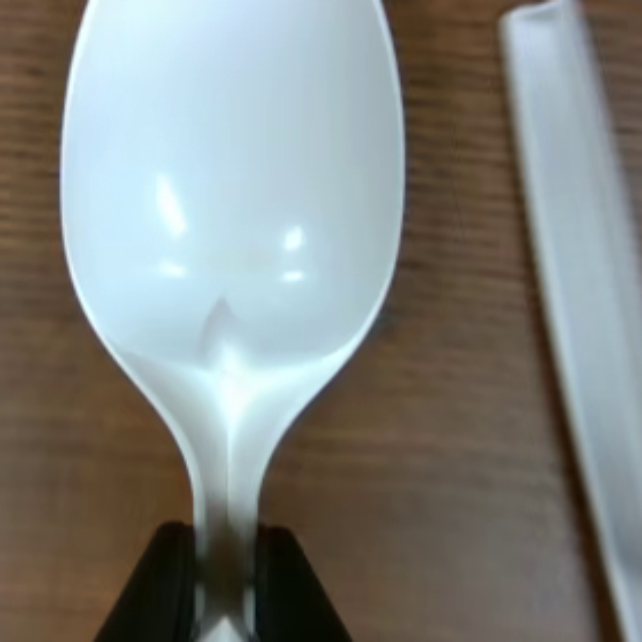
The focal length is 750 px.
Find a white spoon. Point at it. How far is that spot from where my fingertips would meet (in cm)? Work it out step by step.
Where the fingertips would meet: at (221, 559), depth ≈ 9.5 cm
White spoon: at (233, 130), depth ≈ 8.0 cm
Ahead = object depth - fingertip depth = 8.0 - 9.5 = -1.5 cm
Right of the fingertips ≈ 0.1 cm
Down from the fingertips ≈ -5.1 cm
Straight-line distance = √(ahead² + right² + down²) = √((-1.5)² + 0.1² + (-5.1)²) = 5.3 cm
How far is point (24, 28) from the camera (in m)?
0.087
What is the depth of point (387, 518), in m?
0.104
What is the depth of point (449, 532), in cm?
10.5
